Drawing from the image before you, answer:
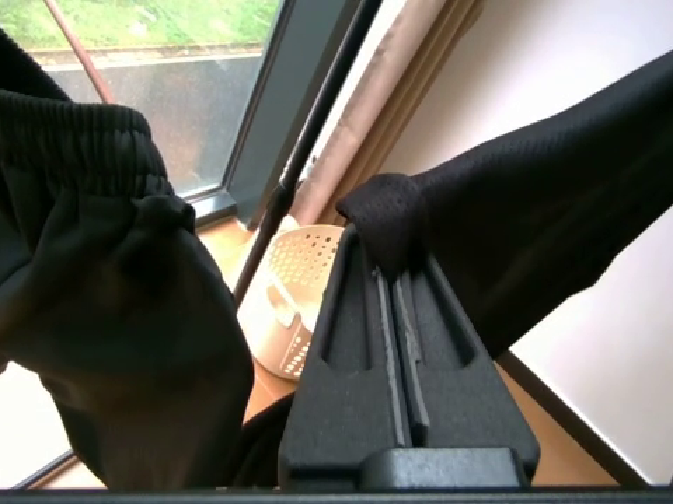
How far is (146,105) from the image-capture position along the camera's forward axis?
1114 mm

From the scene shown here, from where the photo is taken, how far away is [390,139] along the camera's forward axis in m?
1.472

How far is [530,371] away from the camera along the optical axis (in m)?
1.632

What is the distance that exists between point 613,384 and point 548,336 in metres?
0.245

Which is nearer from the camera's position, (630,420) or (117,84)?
(117,84)

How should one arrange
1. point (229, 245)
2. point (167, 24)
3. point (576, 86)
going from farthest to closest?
point (229, 245) → point (576, 86) → point (167, 24)

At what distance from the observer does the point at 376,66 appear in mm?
1272

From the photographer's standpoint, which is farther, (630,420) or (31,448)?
(630,420)

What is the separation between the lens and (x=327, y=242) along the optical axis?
139.7cm

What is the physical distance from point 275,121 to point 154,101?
342 millimetres

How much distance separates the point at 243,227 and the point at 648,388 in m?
1.431

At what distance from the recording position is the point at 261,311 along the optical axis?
46.91 inches

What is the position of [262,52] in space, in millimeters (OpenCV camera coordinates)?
(-201, -550, 1253)

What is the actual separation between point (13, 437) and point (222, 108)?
0.955m

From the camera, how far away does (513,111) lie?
4.444ft

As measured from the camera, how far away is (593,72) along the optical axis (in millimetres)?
1195

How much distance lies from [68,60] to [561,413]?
1.788 metres

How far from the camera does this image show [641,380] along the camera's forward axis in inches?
55.24

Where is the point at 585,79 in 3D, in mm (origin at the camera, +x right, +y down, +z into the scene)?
(678, -472, 1212)

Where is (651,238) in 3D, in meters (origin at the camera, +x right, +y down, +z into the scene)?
(0.881, -0.037, 1.237)

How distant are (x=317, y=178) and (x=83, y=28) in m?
0.809

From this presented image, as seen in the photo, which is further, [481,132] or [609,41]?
[481,132]

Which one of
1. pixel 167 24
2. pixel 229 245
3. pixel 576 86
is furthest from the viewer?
pixel 229 245
